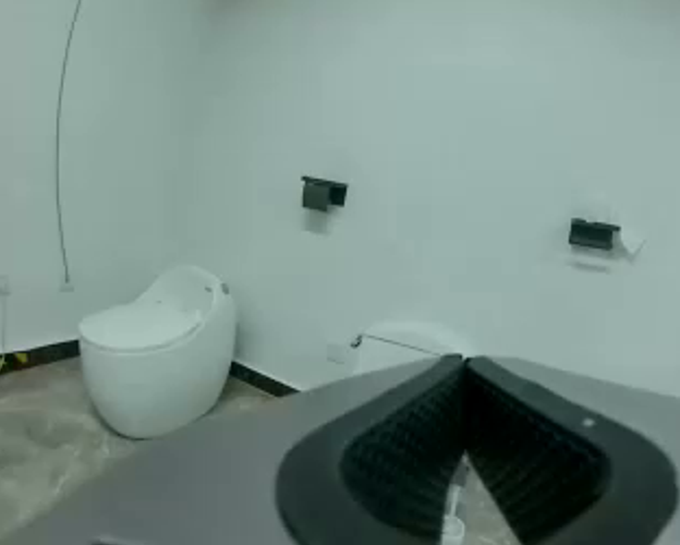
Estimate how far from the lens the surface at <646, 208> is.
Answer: About 86.9 cm
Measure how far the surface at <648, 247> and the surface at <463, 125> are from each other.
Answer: About 92.1 cm
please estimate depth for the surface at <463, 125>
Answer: About 118.3 cm
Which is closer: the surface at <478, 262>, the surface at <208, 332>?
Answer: The surface at <478, 262>
